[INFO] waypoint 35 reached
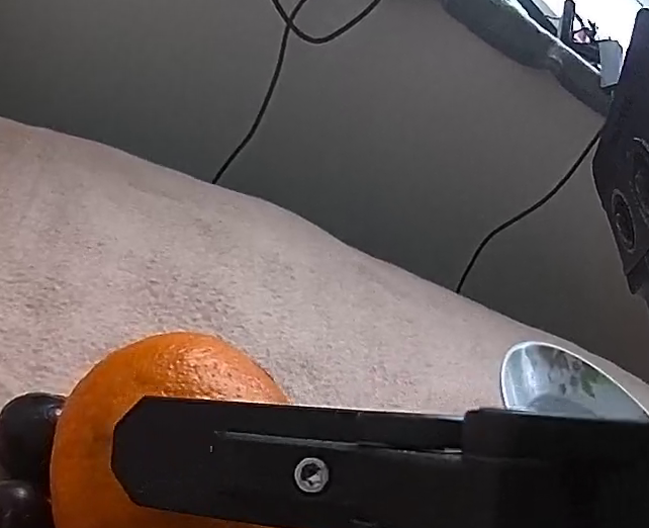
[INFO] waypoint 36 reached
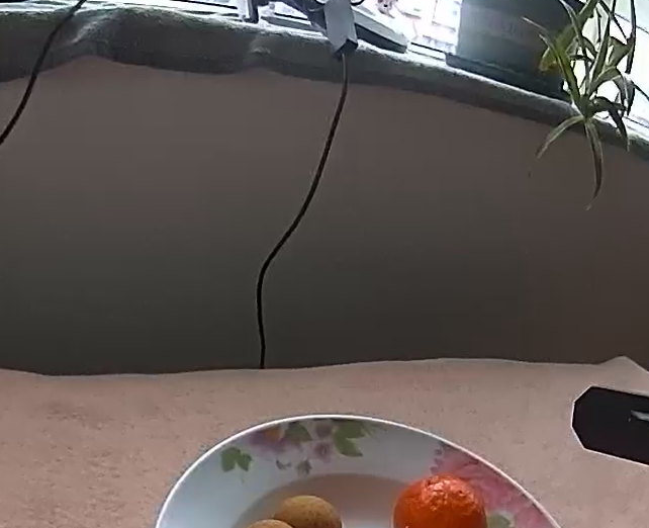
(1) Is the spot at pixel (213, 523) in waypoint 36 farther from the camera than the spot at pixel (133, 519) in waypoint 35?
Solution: Yes.
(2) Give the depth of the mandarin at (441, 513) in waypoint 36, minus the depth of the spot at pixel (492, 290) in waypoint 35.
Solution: -13.8 inches.
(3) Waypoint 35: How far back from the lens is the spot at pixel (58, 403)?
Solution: 5.8 inches.
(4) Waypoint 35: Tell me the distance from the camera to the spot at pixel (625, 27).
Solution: 50.0 inches.
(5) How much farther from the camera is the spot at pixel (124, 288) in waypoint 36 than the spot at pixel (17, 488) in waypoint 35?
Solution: 13.1 inches.
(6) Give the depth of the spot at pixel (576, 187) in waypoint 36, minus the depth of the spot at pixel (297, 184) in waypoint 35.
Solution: 4.2 inches.
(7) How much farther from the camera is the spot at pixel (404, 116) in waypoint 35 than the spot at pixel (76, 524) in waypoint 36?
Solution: 10.4 inches.
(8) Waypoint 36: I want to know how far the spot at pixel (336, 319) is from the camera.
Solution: 21.4 inches.
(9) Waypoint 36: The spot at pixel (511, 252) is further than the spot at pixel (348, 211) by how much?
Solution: 3.7 inches.
